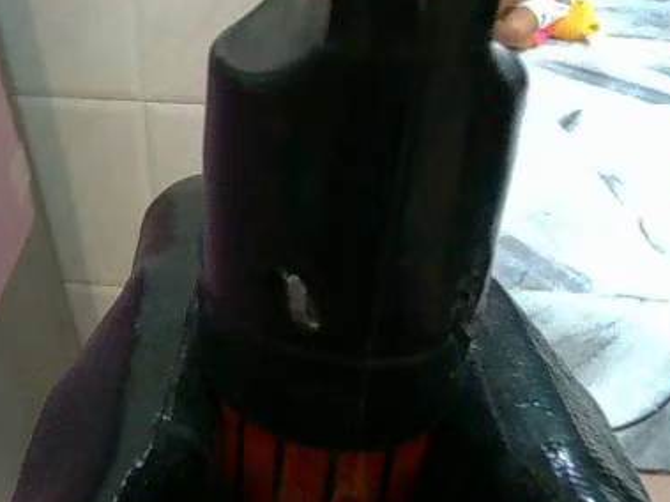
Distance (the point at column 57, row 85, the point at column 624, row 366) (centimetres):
88.0
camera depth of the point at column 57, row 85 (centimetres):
60.0
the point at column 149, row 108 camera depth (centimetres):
60.9
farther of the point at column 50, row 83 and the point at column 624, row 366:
point at column 624, row 366
